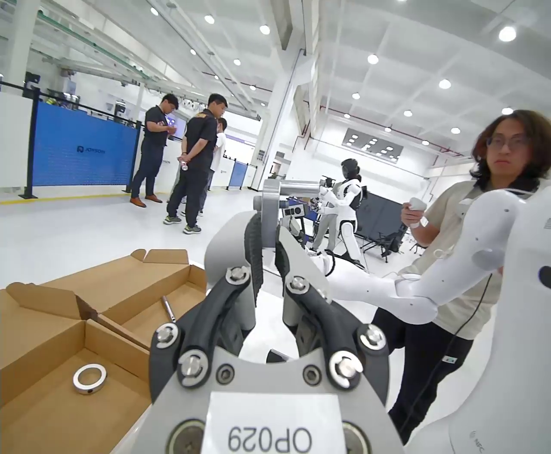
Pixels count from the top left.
Quick one: depth of the spot at pixel (197,287) (feet)? Answer: Depth: 2.2 feet.
Quick one: depth of the spot at pixel (348,145) (feet)? Answer: Depth: 21.3 feet.
Quick one: depth of the spot at pixel (298,113) (feet)? Answer: Depth: 21.2 feet.
Quick one: depth of the spot at pixel (55,277) (feet)? Answer: Depth: 4.1 feet.
Quick one: depth of the spot at pixel (375,243) (feet)? Answer: Depth: 14.1 feet.
Quick one: depth of the spot at pixel (179,13) (feet)? Answer: Depth: 11.6 feet.
Could you work out the distance between the spot at pixel (298,113) and the spot at pixel (375,243) (feet)? Answer: Around 15.6 feet, point to point.
